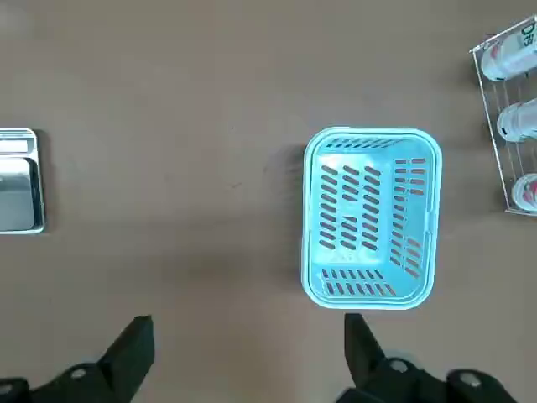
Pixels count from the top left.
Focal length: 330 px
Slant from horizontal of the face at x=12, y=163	2°
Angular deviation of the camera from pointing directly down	6°
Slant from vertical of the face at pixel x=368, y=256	89°
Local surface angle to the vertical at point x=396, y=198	6°
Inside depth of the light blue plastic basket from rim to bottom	14.9cm
